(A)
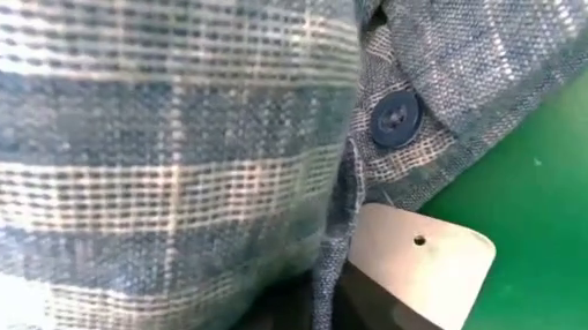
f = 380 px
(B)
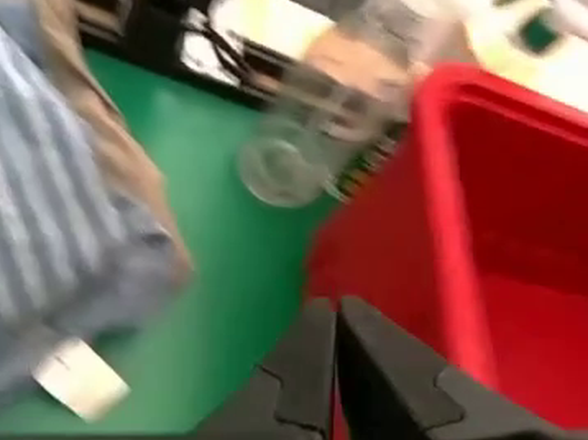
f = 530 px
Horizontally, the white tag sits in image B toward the left.
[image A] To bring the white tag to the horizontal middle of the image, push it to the left.
